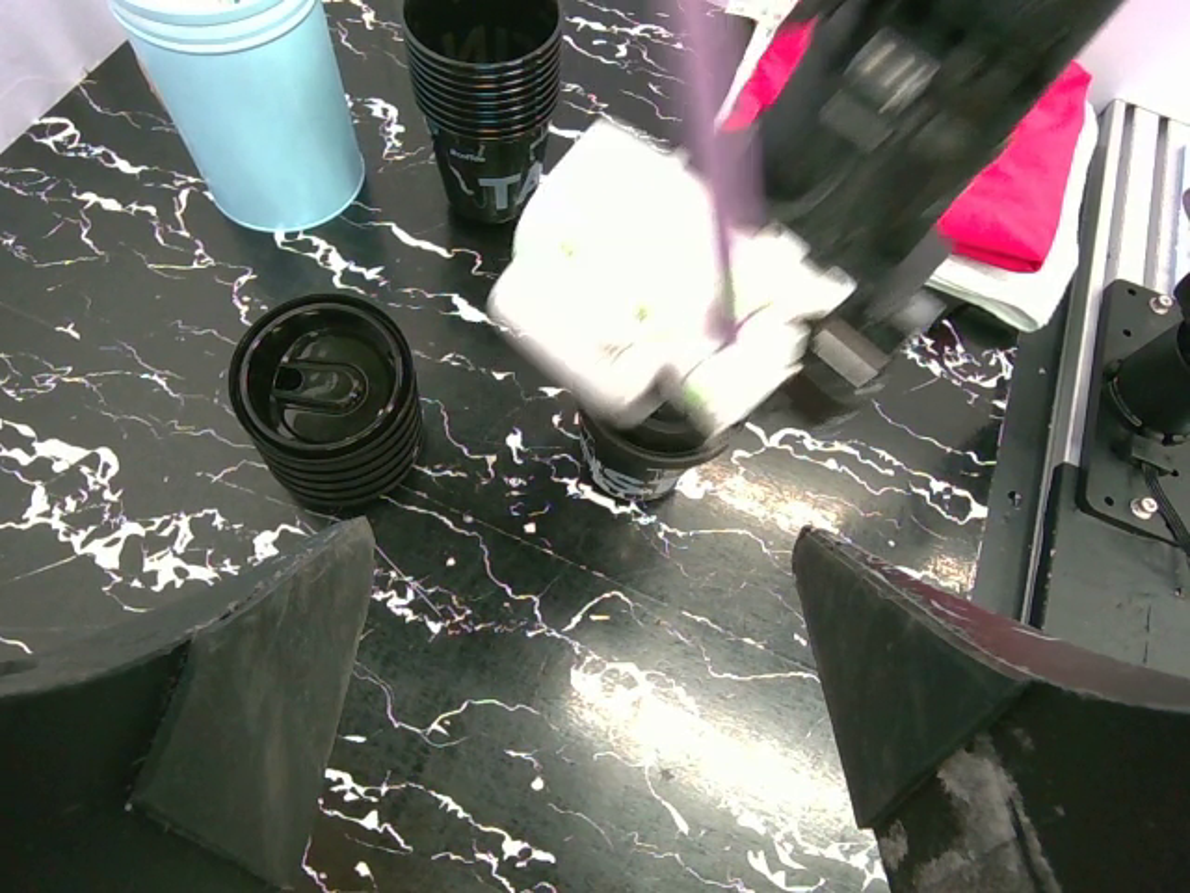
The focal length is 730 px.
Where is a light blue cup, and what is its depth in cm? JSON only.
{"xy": [246, 79], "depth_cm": 38.7}
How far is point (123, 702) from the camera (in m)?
0.07
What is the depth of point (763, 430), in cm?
46.4
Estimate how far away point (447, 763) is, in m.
0.37
